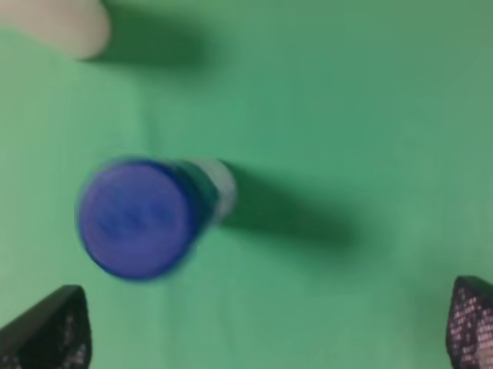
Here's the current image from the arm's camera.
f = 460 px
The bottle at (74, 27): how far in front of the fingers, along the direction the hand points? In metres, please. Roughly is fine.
around 0.22 metres
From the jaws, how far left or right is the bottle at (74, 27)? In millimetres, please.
left by 113 millimetres
